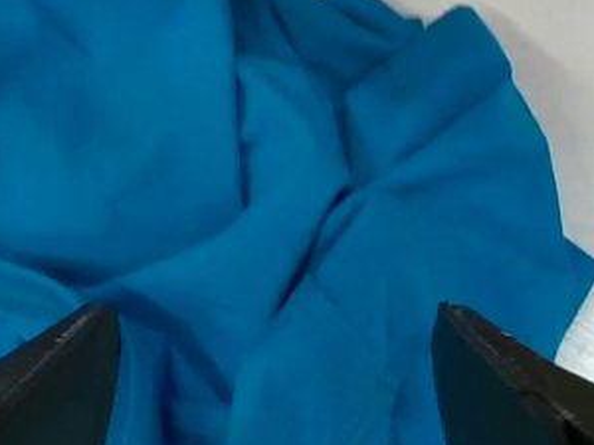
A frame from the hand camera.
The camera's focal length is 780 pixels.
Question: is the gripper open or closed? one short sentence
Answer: the gripper is open.

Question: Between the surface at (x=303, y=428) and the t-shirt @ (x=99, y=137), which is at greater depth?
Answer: the t-shirt @ (x=99, y=137)

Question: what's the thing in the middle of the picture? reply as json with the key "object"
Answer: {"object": "blue cloth"}

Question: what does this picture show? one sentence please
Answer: a crumpled blue cloth lying on a pale surface, with two dark gripper fingers poking in at the bottom corners.

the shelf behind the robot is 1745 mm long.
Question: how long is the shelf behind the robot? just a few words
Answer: 1745 mm long

